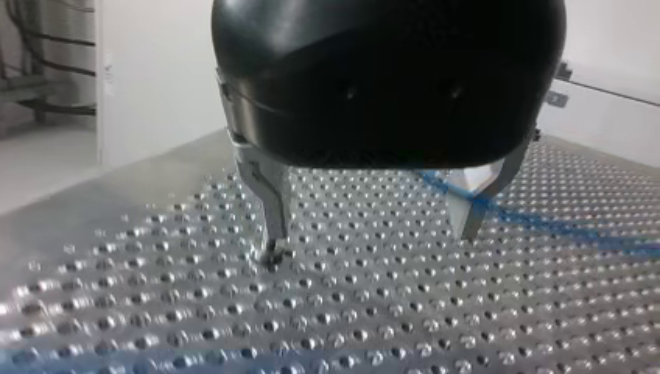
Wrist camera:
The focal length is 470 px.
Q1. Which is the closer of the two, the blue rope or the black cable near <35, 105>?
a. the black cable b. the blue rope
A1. b.

